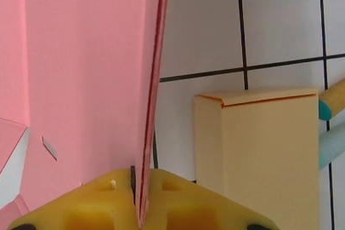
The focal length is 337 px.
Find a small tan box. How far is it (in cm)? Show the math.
Location: (256, 156)
Edges: (196, 173), (318, 169)
Apparent span = √((318 - 196)² + (173 - 169)²) = 122 px
Real span ≈ 11.0 cm
Distance from the camera = focal length · real span / apparent span = 337 · 11.0 / 122 = 30.4 cm
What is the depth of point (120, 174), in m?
0.085
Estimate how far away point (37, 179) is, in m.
0.185
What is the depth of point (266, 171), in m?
0.286
